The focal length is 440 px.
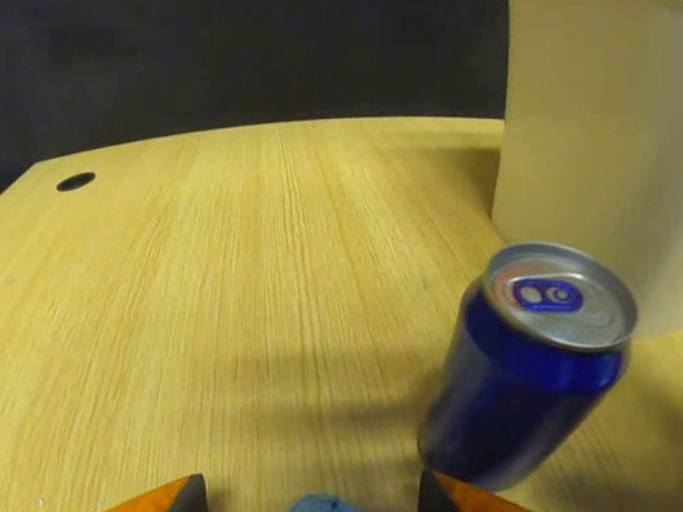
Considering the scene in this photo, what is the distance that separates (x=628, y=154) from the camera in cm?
17.9

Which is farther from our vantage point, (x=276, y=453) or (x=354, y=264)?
(x=354, y=264)

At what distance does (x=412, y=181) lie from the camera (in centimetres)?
39.7

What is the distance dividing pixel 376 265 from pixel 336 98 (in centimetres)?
35.5

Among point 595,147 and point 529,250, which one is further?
point 595,147

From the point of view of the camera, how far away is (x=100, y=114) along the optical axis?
49.5 cm

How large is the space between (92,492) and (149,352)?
0.097 metres

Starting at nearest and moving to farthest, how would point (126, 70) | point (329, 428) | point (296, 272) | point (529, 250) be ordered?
1. point (529, 250)
2. point (329, 428)
3. point (296, 272)
4. point (126, 70)

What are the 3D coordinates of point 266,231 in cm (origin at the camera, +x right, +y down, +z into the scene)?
(-5.6, -2.1, 31.9)

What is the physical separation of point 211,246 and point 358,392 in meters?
0.171

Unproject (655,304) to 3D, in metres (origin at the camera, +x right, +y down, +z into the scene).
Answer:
(0.191, 0.025, 0.207)

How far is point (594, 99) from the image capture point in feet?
0.624

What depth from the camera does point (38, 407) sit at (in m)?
0.178

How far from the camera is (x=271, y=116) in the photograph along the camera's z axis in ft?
1.790

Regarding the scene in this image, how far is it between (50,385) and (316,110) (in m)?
0.487

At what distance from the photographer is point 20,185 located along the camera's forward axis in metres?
0.452

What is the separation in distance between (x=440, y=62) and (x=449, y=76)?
0.092ft

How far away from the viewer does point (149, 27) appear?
16.77 inches

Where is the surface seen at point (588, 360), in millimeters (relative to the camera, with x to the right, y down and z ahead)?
(68, 29, 99)

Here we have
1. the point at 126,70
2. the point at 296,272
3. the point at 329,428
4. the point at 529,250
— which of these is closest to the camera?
the point at 529,250

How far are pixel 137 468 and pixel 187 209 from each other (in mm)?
256

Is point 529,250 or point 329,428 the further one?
point 329,428

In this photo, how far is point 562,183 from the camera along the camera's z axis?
0.774ft
